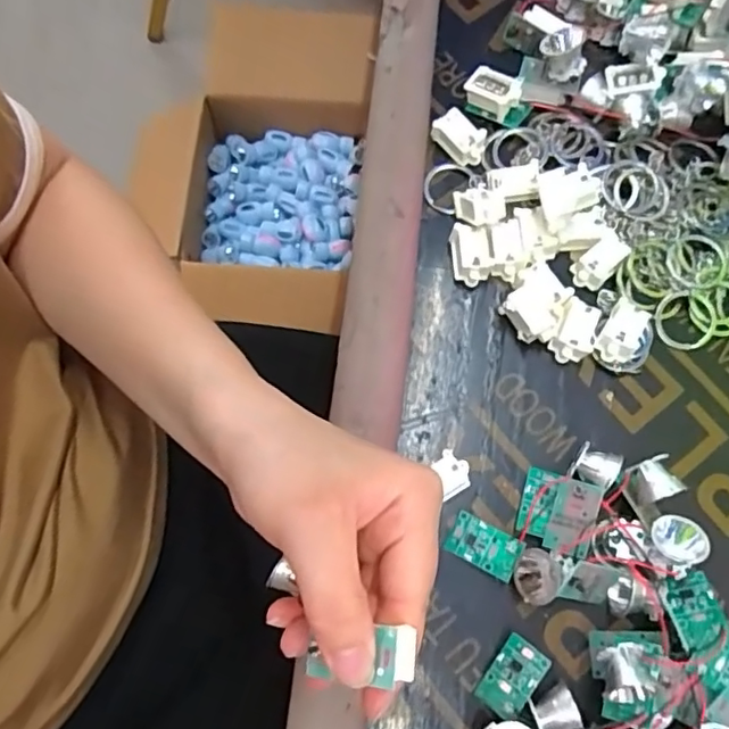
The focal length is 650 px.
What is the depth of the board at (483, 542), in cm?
29.4
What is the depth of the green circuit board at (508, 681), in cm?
27.4
